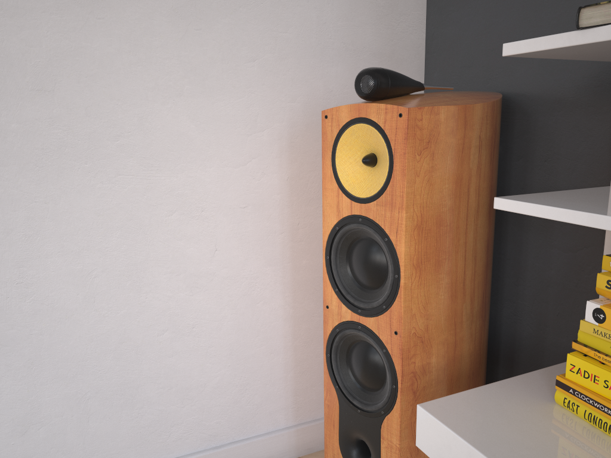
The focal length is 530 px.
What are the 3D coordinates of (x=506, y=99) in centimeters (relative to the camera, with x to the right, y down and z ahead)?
(49, -31, 127)

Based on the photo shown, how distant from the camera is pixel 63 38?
1142 millimetres

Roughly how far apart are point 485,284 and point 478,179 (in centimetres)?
26

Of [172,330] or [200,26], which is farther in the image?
[172,330]

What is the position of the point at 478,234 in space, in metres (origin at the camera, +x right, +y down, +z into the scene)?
(0.37, 0.01, 1.14)

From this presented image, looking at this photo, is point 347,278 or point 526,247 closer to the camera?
point 347,278

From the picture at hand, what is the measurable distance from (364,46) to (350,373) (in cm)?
86

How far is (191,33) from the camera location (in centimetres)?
125

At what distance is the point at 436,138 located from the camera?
1005 mm

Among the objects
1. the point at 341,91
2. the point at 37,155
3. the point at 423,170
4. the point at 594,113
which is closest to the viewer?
the point at 423,170

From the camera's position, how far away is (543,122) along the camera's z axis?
118 centimetres

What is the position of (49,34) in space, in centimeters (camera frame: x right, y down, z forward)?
(-55, -41, 113)

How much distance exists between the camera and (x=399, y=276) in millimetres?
1038

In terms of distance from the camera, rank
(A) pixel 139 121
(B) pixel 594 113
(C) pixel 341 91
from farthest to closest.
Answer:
(C) pixel 341 91 → (A) pixel 139 121 → (B) pixel 594 113

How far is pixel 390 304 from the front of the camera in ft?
3.50

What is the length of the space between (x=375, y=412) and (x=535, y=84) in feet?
2.67

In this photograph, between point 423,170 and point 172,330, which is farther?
point 172,330

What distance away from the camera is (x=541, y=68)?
1.18 meters

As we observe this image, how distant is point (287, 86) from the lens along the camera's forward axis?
1375 mm

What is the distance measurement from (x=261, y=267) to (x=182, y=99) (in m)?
0.48

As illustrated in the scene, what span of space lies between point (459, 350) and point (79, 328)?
2.89ft

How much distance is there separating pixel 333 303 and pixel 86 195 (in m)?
0.62

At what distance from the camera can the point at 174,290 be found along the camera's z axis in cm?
134
